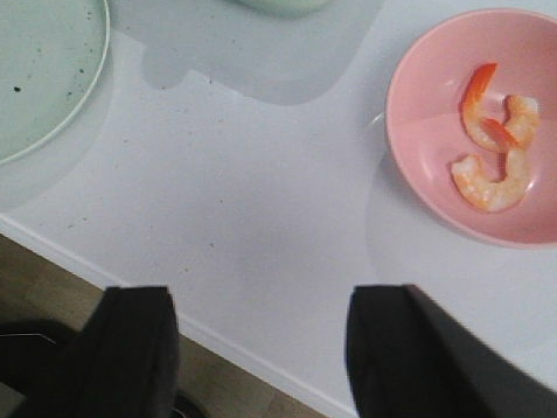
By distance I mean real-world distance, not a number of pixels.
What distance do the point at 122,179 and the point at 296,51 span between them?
5.56 inches

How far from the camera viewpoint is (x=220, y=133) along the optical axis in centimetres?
36.1

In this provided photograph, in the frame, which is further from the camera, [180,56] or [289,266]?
[180,56]

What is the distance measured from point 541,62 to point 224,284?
0.742ft

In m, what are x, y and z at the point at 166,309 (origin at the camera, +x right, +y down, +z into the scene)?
(-0.020, 0.018, 0.104)

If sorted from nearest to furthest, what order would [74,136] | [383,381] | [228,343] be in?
[383,381] → [228,343] → [74,136]

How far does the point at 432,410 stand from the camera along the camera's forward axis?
0.08 meters

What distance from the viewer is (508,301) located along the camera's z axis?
0.35m

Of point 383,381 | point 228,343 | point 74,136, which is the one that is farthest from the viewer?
point 74,136

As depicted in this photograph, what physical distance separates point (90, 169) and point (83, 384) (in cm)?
28.4

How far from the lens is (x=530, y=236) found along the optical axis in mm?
312

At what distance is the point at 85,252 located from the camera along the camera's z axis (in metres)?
0.34

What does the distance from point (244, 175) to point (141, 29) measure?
0.12 metres

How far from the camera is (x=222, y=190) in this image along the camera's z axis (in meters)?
0.35

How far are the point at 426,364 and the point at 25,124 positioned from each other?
324 mm

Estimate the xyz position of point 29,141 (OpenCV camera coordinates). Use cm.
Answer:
(-15.1, -4.1, 34.1)

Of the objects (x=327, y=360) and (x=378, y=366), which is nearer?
(x=378, y=366)

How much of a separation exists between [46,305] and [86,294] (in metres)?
0.08

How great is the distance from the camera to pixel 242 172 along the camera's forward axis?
356 mm

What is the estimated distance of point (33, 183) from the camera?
1.133 feet

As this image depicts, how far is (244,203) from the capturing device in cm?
35.1

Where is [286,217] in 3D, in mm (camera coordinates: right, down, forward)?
(5, 5, 350)

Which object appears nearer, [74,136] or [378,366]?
[378,366]
